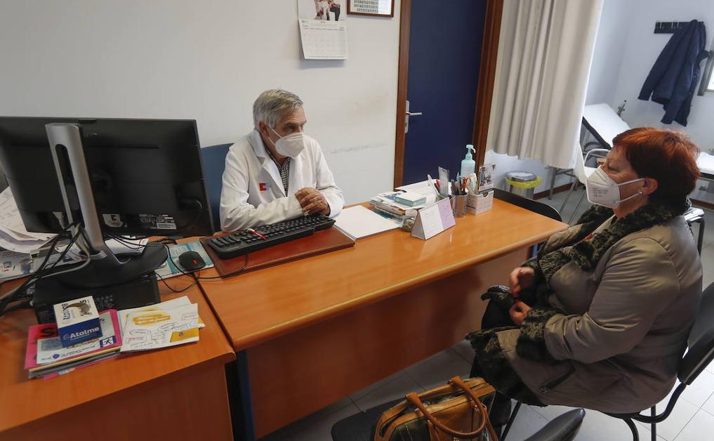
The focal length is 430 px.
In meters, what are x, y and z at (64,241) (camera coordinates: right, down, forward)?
(-0.91, 0.07, 1.41)

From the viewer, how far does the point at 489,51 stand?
3.41 meters

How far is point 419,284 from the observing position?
4.57ft

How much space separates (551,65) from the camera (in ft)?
10.3

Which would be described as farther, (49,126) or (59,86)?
(59,86)

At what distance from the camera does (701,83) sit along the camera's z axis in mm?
3922

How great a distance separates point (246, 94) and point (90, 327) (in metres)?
1.72

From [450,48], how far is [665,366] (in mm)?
2653

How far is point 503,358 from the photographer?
137cm

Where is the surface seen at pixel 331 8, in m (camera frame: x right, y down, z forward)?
(-0.15, -1.26, 2.59)

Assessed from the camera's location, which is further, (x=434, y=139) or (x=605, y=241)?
(x=434, y=139)

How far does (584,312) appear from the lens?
1.34m

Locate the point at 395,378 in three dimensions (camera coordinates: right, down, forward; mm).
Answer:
(182, 729, 2005)

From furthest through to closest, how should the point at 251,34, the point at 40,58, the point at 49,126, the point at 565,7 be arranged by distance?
the point at 565,7 > the point at 251,34 > the point at 40,58 > the point at 49,126

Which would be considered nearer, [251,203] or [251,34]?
[251,203]

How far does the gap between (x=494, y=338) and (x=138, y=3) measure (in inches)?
85.2

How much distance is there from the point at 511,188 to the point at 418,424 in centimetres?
345

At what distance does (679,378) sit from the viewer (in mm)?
1218

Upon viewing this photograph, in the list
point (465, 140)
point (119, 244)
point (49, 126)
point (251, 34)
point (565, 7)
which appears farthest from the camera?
point (465, 140)

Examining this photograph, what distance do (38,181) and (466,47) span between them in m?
3.00

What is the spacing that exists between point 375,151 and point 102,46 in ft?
5.52

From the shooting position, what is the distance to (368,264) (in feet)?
4.86

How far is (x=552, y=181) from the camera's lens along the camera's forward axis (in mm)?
4432
